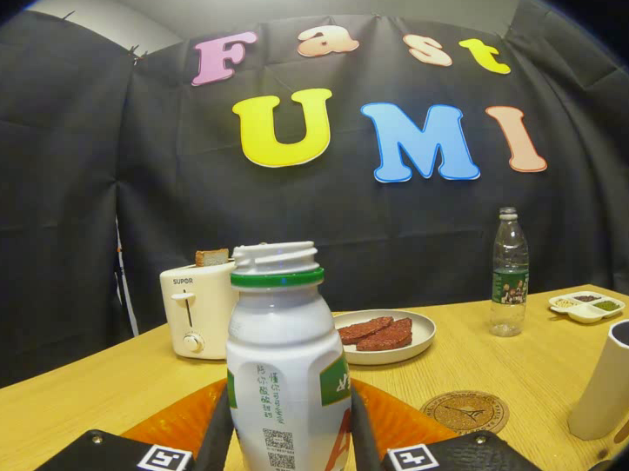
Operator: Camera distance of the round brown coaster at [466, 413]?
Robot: 176mm
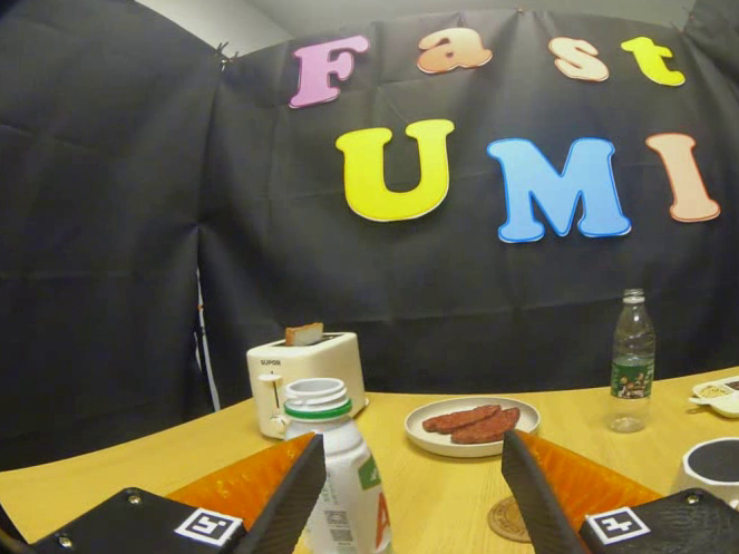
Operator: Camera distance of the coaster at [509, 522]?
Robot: 229mm
